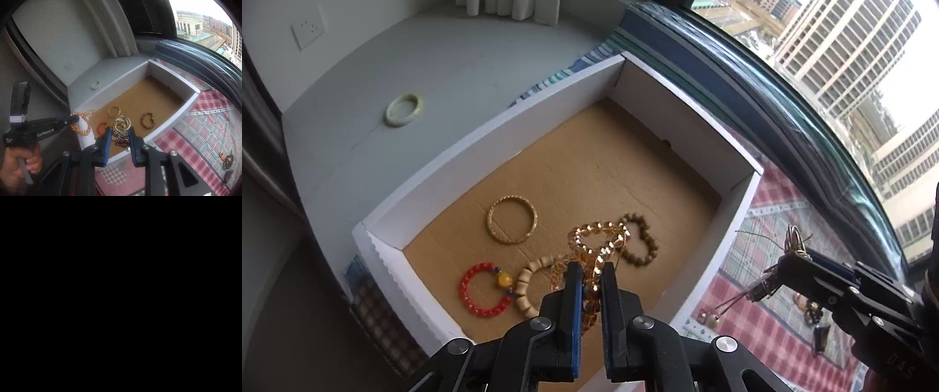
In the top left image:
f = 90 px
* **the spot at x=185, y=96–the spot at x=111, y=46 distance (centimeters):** 71.3
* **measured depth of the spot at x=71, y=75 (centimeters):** 86.5
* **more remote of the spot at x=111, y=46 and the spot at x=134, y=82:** spot at x=111, y=46
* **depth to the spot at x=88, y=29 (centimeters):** 65.8
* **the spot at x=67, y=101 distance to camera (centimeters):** 83.6
